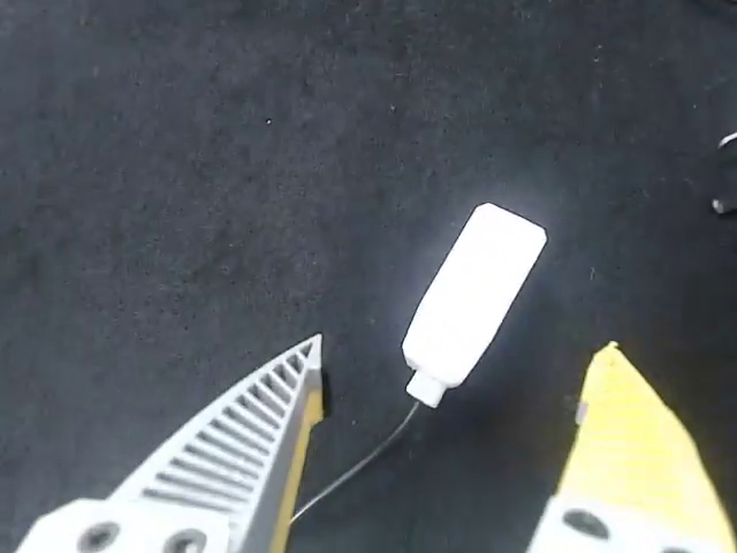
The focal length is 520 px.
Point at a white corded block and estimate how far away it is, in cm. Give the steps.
Location: (479, 279)
Edge pixels: (413, 395), (516, 215)
Apparent size = √((516 - 413)² + (395 - 215)²) = 207 px
Real size ≈ 5.5 cm
Distance from the camera = focal length × real size / apparent size = 520 × 5.5 / 207 = 13.8 cm
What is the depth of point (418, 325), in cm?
13.7
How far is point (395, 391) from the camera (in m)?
0.163
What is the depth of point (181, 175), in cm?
19.1
